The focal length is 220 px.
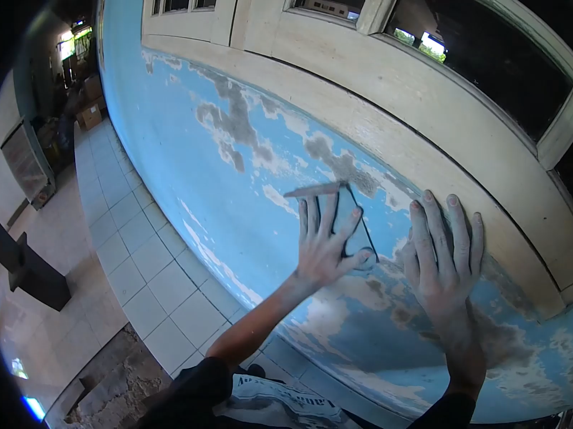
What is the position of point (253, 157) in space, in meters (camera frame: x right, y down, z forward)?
(-0.056, -0.095, 0.354)

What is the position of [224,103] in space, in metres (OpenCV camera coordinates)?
(-0.107, -0.184, 0.324)

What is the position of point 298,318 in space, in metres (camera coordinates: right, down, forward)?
(0.036, 0.360, 0.704)

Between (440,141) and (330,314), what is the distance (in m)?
0.48

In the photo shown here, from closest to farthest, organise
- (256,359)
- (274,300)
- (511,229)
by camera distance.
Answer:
(511,229), (274,300), (256,359)

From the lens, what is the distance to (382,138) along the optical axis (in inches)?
7.51

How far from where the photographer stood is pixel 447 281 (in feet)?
0.53

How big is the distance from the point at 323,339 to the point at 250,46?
82.0 cm

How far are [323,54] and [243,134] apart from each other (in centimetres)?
19.4

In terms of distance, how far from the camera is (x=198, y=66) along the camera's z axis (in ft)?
1.02

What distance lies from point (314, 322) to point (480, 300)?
20.66 inches

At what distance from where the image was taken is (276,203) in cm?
38.3

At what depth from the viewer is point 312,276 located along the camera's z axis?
337 millimetres

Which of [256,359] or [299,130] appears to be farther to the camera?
[256,359]

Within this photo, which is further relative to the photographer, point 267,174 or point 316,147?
point 267,174

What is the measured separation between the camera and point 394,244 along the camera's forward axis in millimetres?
249

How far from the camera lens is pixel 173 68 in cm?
37.7

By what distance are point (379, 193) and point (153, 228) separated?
1.87 meters

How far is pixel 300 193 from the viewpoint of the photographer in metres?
0.30

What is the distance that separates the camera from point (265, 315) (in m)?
0.34

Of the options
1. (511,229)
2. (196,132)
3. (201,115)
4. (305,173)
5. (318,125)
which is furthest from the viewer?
(196,132)

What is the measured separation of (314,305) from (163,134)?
0.73m
